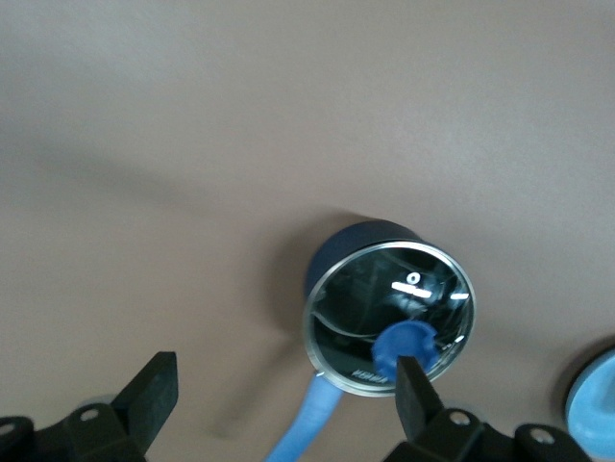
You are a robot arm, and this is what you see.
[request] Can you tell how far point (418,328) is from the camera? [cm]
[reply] ~32.5 cm.
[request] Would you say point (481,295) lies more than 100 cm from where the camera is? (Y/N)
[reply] N.
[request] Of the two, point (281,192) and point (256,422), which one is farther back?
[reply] Point (256,422).
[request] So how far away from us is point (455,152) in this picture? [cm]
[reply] ~40.6 cm.
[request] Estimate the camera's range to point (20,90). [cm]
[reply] ~35.1 cm.
